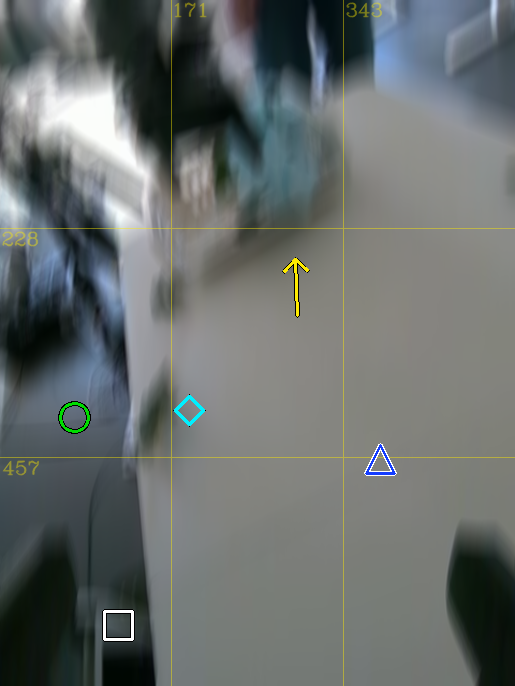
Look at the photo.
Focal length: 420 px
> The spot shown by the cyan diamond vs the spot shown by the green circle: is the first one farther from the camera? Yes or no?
no
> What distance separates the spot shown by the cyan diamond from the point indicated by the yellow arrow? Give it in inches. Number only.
11.7
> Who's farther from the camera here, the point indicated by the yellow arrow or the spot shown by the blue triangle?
point indicated by the yellow arrow
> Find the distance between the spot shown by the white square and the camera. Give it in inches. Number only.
26.5
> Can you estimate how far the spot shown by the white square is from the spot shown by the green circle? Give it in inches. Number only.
59.5
